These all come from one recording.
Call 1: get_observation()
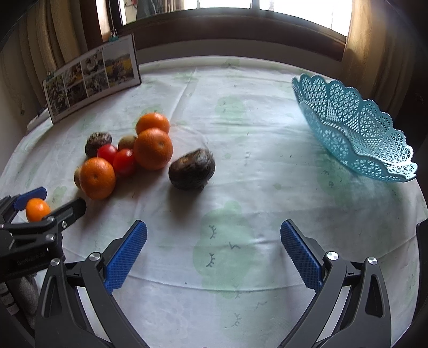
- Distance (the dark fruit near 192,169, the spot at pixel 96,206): 100 millimetres
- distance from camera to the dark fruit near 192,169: 122 millimetres
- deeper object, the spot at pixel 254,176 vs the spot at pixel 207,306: the spot at pixel 254,176
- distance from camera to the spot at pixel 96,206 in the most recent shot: 125 millimetres
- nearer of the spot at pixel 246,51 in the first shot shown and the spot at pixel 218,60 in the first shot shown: the spot at pixel 218,60 in the first shot shown
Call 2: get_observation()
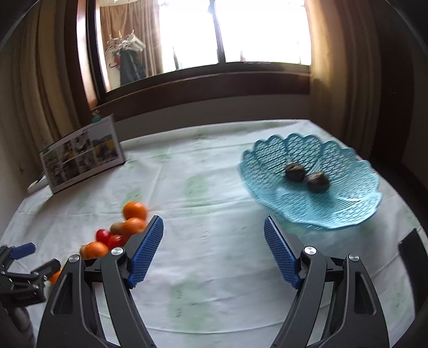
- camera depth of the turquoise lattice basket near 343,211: 167 millimetres
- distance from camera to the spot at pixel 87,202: 259 millimetres
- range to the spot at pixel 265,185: 229 millimetres
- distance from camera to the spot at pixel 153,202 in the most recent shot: 244 millimetres
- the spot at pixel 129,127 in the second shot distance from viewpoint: 701 millimetres
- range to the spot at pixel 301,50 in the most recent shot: 624 millimetres
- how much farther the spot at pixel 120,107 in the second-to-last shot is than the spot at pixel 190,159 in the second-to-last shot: 94 millimetres
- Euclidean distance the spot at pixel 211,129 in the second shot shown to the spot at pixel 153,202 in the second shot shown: 265 millimetres
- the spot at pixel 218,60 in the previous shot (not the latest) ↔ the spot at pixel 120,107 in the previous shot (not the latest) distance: 261 millimetres
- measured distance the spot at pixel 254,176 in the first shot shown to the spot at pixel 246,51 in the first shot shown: 708 millimetres
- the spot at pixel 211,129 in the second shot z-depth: 431 millimetres
